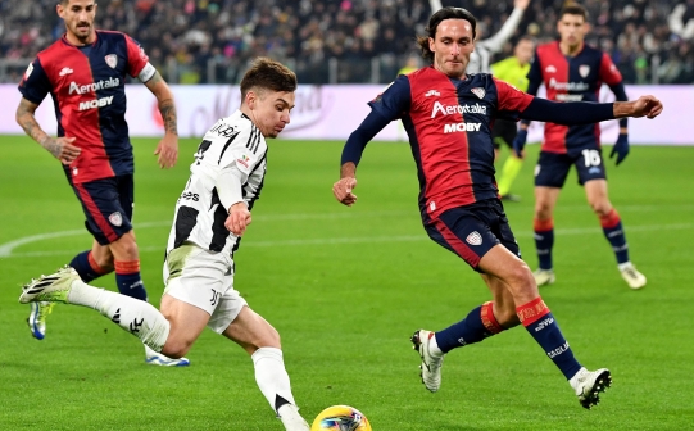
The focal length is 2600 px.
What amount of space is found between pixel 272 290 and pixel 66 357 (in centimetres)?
551

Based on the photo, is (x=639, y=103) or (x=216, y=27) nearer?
(x=639, y=103)

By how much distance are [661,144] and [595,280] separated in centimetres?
3346

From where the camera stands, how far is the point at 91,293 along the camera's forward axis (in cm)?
1192

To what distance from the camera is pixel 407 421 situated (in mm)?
12507

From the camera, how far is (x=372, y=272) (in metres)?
23.2

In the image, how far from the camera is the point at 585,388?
11745mm

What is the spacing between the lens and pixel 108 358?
15.7 metres

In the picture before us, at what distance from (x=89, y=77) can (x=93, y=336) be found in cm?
179

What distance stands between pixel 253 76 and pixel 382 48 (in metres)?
55.4

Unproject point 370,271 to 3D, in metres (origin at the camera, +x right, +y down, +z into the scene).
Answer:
(0.21, 0.50, 23.30)

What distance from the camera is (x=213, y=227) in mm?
11528

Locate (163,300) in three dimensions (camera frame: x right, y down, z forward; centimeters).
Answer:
(-82, 38, 1165)

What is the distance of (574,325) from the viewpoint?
59.1 ft

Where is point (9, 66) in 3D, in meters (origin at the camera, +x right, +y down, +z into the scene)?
(-8.92, -3.95, 68.62)

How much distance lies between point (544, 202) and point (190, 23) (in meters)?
53.0

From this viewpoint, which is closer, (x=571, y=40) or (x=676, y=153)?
(x=571, y=40)

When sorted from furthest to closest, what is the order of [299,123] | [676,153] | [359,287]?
[299,123], [676,153], [359,287]

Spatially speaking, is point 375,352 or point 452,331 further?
point 375,352

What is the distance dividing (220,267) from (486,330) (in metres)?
2.41

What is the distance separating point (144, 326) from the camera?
37.6 feet

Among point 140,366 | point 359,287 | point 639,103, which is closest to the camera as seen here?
point 639,103

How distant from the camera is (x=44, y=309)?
16.2 meters
